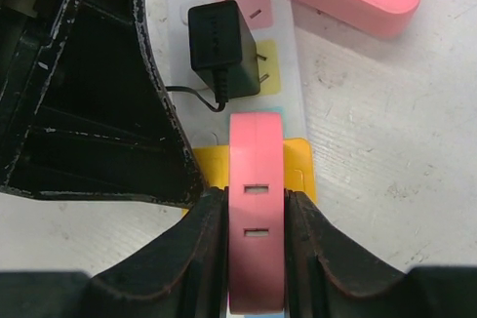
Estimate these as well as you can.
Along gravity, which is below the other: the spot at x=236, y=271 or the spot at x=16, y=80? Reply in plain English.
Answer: It's the spot at x=236, y=271.
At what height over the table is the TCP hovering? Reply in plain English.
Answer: The drop is 12.1 cm.
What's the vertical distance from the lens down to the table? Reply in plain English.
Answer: The camera is at 27.0 cm.
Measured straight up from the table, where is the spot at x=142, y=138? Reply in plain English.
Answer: Its height is 12.5 cm.
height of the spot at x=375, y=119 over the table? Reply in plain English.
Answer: It's 0.0 cm up.
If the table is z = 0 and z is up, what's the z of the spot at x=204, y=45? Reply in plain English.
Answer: Its height is 8.0 cm.
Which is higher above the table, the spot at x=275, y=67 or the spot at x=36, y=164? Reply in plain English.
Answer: It's the spot at x=36, y=164.
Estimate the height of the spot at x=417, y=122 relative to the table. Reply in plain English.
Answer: It's 0.0 cm up.
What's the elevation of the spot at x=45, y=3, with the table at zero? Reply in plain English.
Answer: It's 16.8 cm up.
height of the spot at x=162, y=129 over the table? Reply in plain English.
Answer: It's 12.3 cm up.
